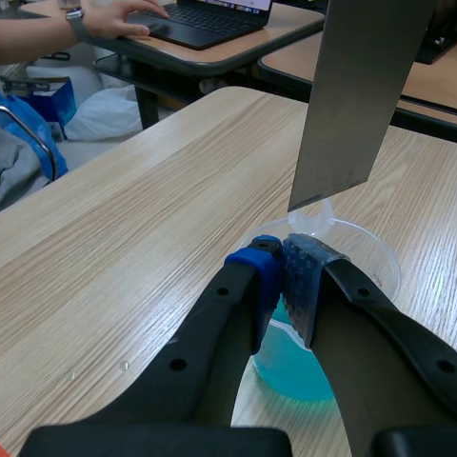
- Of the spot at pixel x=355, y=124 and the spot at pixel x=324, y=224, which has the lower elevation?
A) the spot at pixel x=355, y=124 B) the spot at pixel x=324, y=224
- B
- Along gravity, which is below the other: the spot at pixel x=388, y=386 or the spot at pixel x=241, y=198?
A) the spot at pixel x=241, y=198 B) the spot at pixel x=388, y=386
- A
